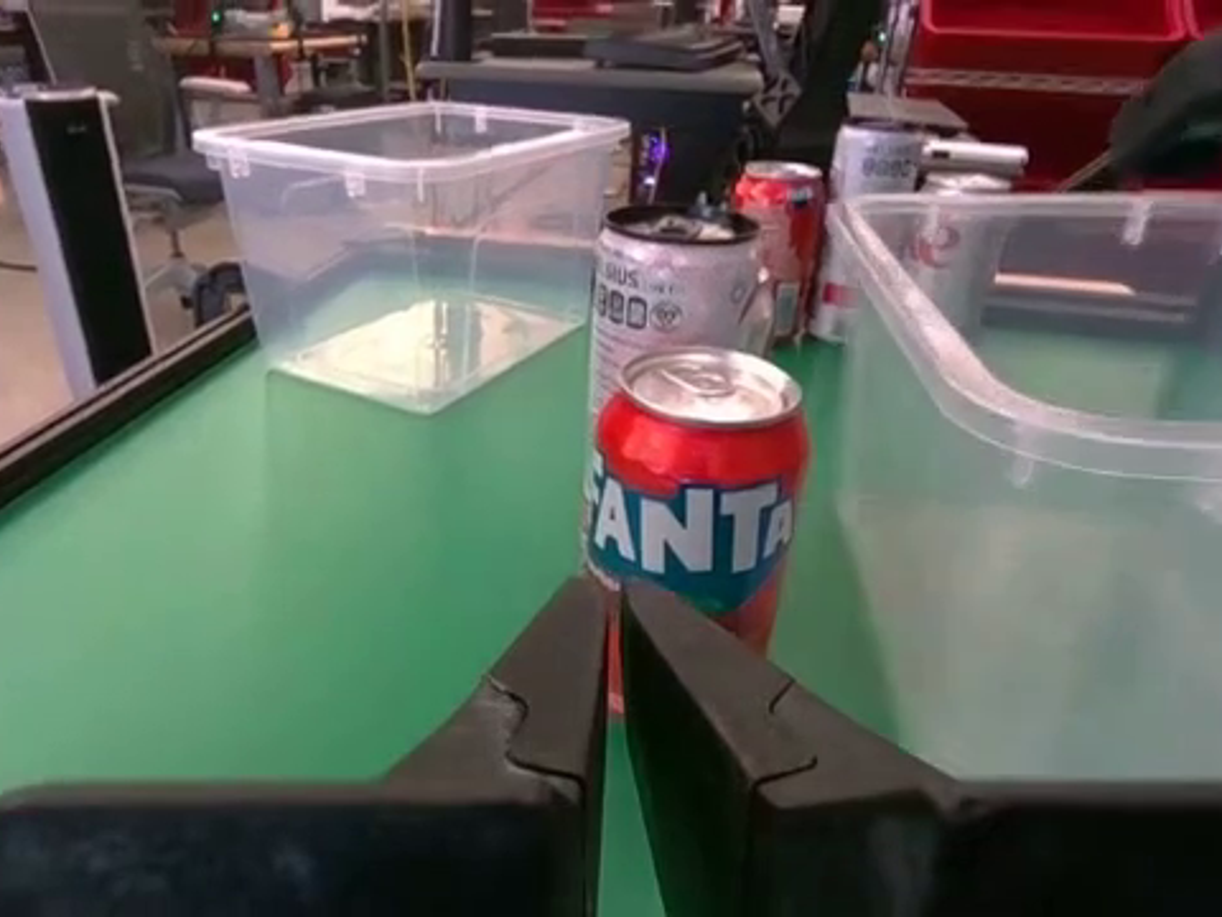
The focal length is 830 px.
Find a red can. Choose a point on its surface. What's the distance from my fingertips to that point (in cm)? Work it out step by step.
Where the fingertips would meet: at (615, 611), depth ≈ 11.0 cm
Red can: at (698, 462), depth ≈ 22.4 cm
Forward = object depth − fingertip depth = 22.4 − 11.0 = 11.4 cm
Right of the fingertips ≈ 3.3 cm
Down from the fingertips ≈ -2.0 cm
Straight-line distance = √(forward² + right² + down²) = √(11.4² + 3.3² + (-2.0)²) = 12.0 cm
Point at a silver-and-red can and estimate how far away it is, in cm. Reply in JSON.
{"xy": [879, 143], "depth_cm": 54.9}
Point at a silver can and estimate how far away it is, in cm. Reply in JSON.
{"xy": [675, 255], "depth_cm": 26.1}
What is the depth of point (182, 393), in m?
0.508
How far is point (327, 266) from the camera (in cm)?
45.6
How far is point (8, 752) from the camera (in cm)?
26.8
